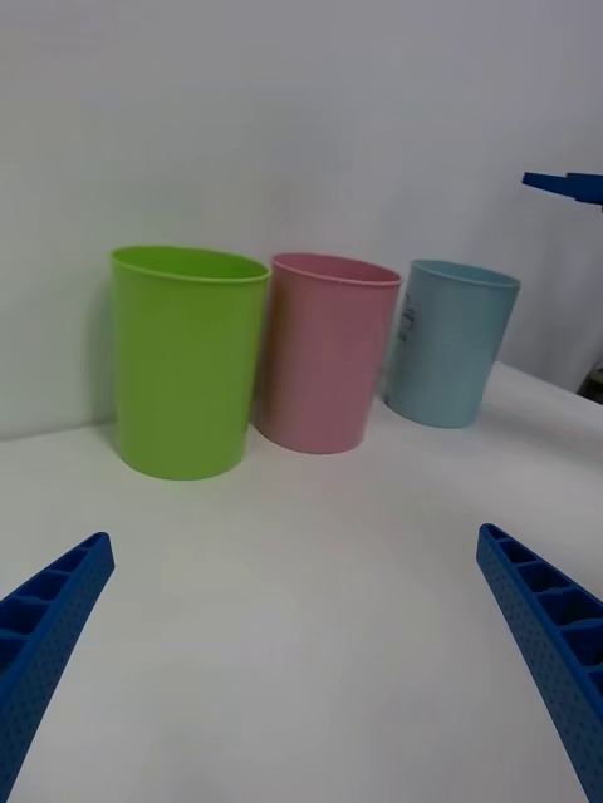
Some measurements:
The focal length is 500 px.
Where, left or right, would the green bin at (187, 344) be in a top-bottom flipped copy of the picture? left
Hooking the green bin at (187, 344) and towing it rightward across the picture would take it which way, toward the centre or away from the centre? toward the centre
